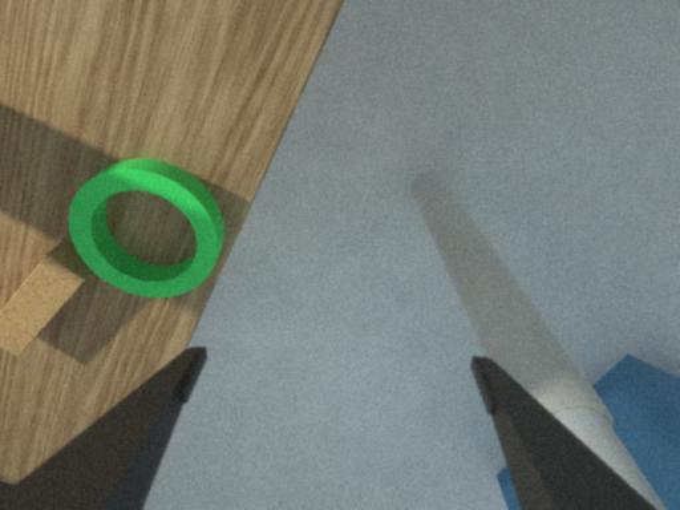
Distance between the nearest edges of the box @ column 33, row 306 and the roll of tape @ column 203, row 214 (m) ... 0.009
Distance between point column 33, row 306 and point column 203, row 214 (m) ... 0.164
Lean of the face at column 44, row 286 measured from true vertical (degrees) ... 90
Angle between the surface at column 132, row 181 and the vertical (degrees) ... 90
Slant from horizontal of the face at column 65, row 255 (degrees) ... 90
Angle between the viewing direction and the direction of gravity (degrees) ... 29
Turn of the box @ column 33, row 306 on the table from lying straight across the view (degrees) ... 44
